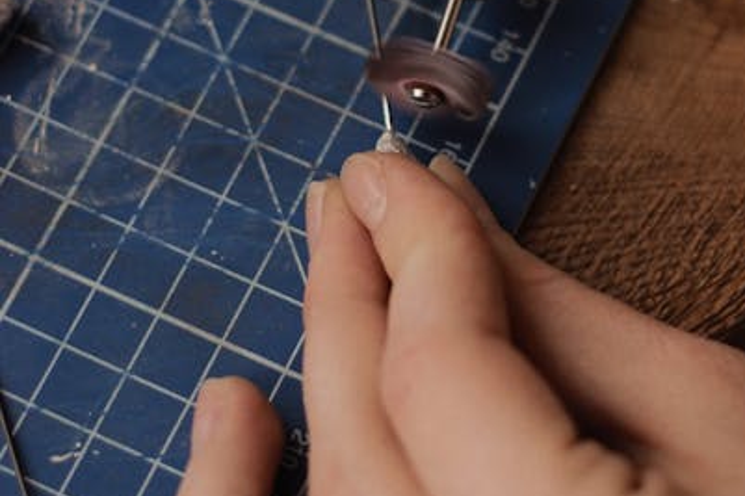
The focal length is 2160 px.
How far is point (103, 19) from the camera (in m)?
0.348
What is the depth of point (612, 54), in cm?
34.8
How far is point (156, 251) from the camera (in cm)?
33.5
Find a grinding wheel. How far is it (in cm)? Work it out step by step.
Location: (430, 78)
Edge pixels: (368, 62), (489, 97)
Span in the image = √((489 − 368)² + (97 − 62)²) = 126 px
Physical span ≈ 1.9 cm
Depth = focal length × physical span ÷ span in the image = 2160 × 1.9 ÷ 126 = 32.6 cm
